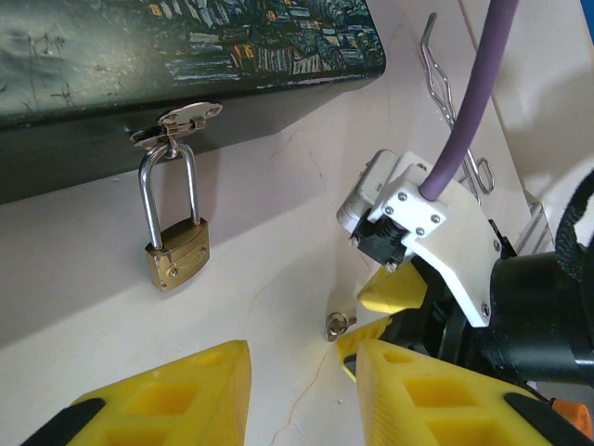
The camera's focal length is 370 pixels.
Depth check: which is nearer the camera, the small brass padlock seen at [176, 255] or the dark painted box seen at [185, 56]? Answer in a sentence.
The dark painted box is the nearer one.
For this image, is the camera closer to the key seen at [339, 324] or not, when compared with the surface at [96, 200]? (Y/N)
N
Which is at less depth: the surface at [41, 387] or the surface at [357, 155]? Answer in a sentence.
The surface at [41, 387] sits closer.
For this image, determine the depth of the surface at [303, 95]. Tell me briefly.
Approximately 15.7 centimetres.
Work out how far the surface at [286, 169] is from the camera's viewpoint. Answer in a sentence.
It's 24.4 centimetres away.
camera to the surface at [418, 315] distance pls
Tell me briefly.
Depth: 17.4 centimetres.
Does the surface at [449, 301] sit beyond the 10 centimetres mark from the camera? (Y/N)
Y
